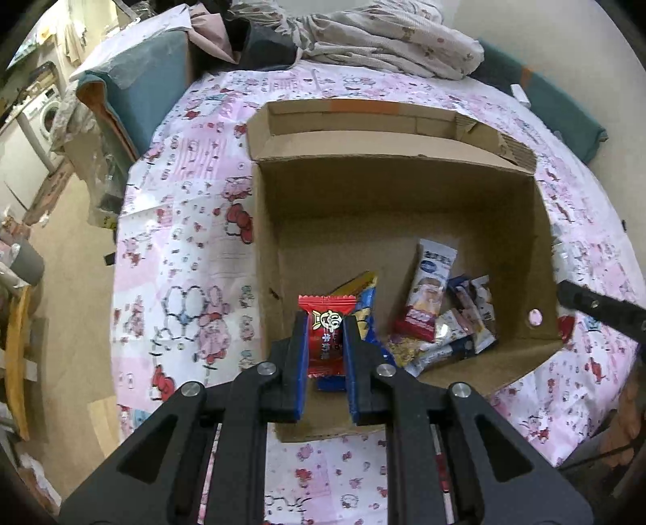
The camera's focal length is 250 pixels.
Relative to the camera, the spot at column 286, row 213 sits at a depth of 235 mm.
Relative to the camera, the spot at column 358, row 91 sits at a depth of 529 mm.
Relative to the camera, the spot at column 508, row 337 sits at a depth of 234 mm.
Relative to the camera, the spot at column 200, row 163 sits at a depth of 348 mm.
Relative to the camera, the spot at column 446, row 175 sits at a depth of 193 mm.
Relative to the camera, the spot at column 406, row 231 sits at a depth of 263 mm.
